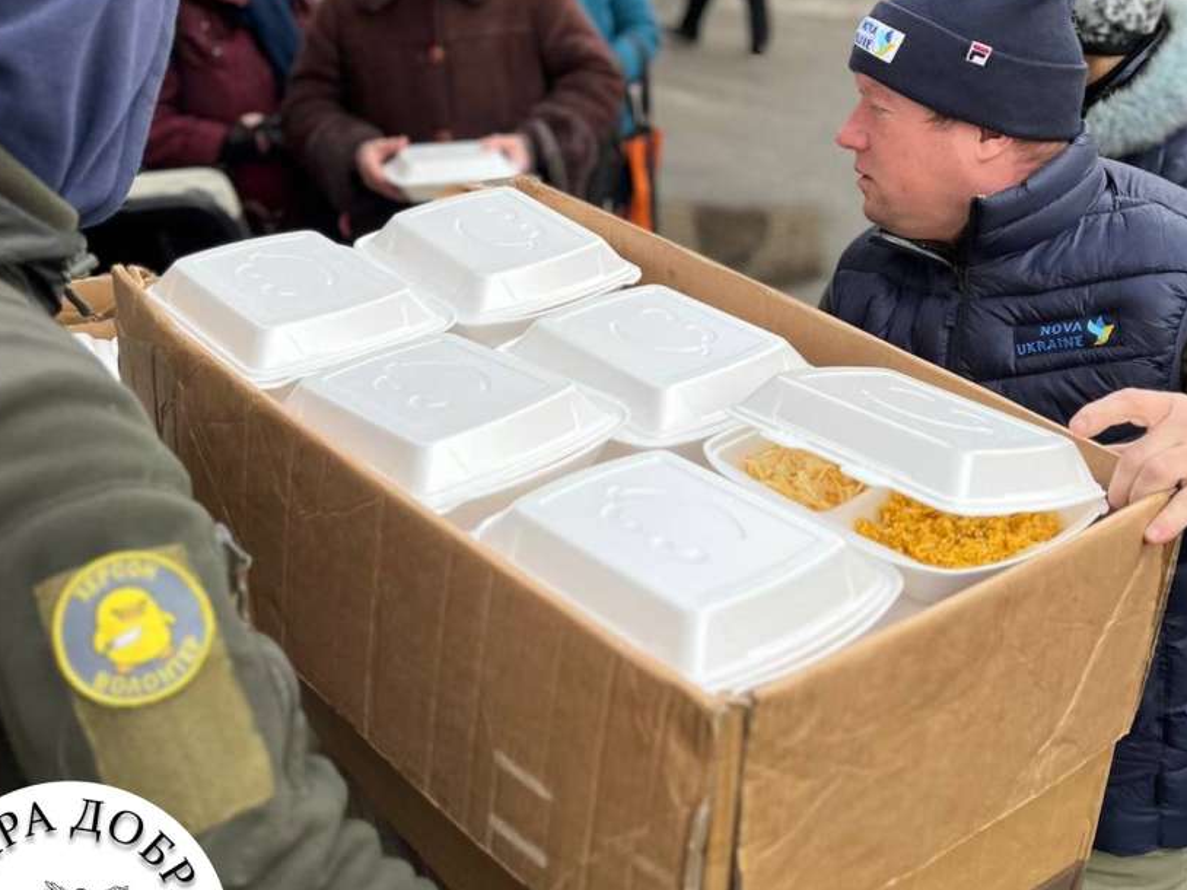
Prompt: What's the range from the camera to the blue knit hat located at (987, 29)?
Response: 1.61 meters

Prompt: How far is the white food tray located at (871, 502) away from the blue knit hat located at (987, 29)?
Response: 0.47 meters

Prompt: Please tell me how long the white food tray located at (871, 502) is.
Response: 0.26 meters

